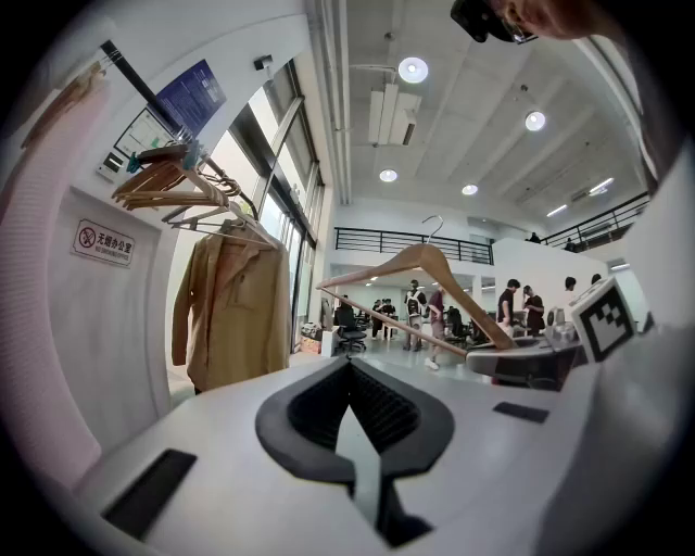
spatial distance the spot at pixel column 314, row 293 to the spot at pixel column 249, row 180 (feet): 9.4
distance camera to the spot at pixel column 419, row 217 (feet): 16.8
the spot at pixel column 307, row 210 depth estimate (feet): 11.2
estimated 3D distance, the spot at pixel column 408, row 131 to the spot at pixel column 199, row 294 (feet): 14.5
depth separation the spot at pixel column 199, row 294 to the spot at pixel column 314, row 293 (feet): 11.0
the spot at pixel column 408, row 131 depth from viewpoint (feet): 9.1
